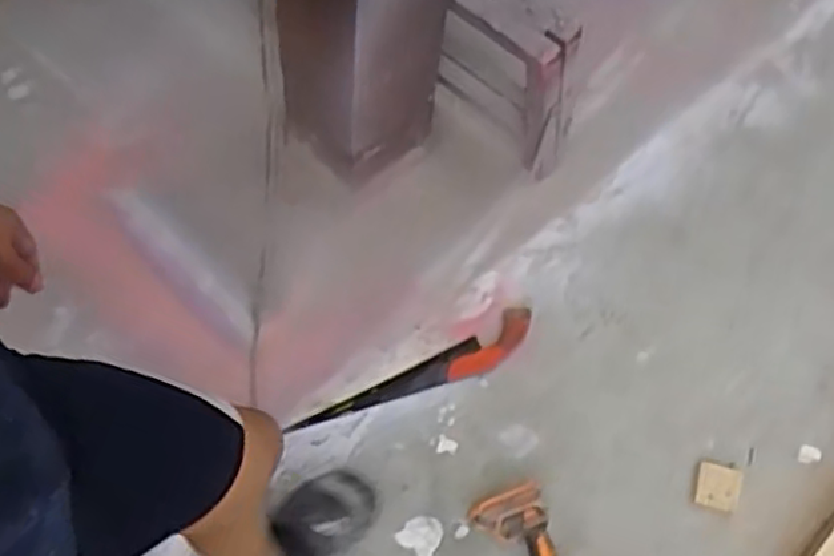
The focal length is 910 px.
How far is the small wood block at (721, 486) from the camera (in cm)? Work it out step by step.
Endpoints: (695, 480), (740, 491)
True span: about 7.5 cm
Span in pixels = sqrt((740 - 695)^2 + (491 - 480)^2) = 46 px
Distance from the camera = focal length * true span / span in pixels = 910 * 7.5 / 46 = 148.4 cm
